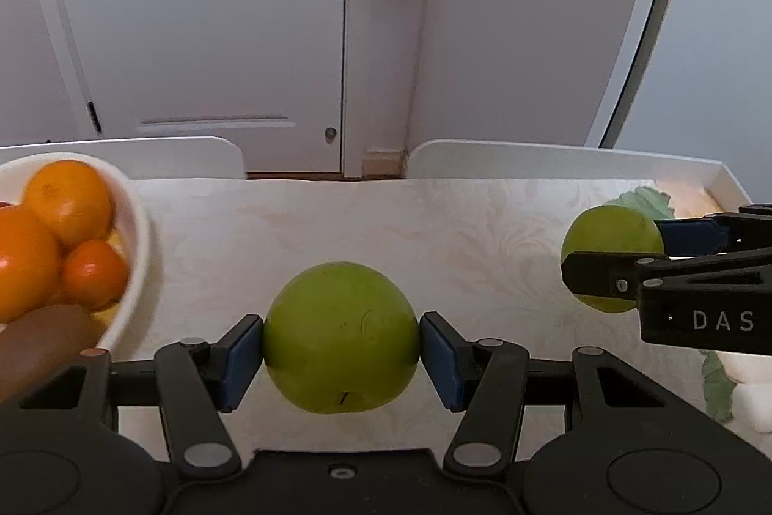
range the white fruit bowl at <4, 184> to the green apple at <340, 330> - 27.1cm
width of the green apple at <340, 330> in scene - 4.8cm
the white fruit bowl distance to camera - 25.3cm
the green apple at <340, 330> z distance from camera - 12.9cm
